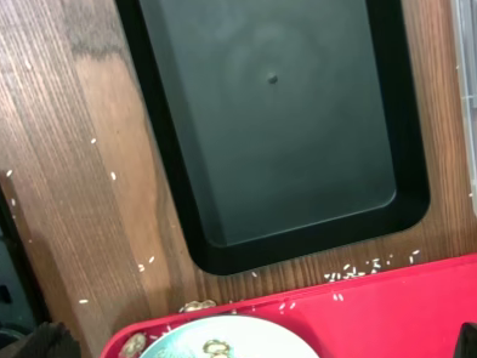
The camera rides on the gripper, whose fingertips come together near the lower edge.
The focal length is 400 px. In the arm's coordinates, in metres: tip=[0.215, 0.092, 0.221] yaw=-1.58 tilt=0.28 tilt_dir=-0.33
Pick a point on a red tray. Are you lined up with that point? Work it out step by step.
Red tray: pixel (378, 320)
Spot straight below the gripper: (240, 191)
Offset right in the picture ≈ 0.125 m
Offset up in the picture ≈ -0.121 m
Picture right, in the arm's axes = (cos(yaw), sin(yaw)) = (cos(-1.58), sin(-1.58)) = (-0.009, -1.000)
Picture up, in the arm's axes = (-sin(yaw), cos(yaw)) = (1.000, -0.009)
Move = offset right × picture right + offset up × picture up = 0.125 × (-0.009, -1.000) + (-0.121) × (1.000, -0.009) = (-0.122, -0.124) m
New position = tip + move = (0.215, 0.092) + (-0.122, -0.124) = (0.093, -0.032) m
Distance to move = √((-0.122)² + (-0.124)²) = 0.174 m
Lined up (within 0.02 m)? 0.174 ≥ 0.02, so no
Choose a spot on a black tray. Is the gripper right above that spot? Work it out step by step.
Black tray: pixel (272, 64)
Spot straight below the gripper: (240, 191)
Offset right in the picture ≈ 0.025 m
Offset up in the picture ≈ 0.100 m
Picture right, in the arm's axes = (cos(yaw), sin(yaw)) = (cos(-1.58), sin(-1.58)) = (-0.009, -1.000)
Picture up, in the arm's axes = (-sin(yaw), cos(yaw)) = (1.000, -0.009)
Move = offset right × picture right + offset up × picture up = 0.025 × (-0.009, -1.000) + 0.100 × (1.000, -0.009) = (0.100, -0.026) m
New position = tip + move = (0.215, 0.092) + (0.100, -0.026) = (0.315, 0.066) m
Distance to move = √(0.100² + (-0.026)²) = 0.103 m
Lined up (within 0.02 m)? 0.103 ≥ 0.02, so no
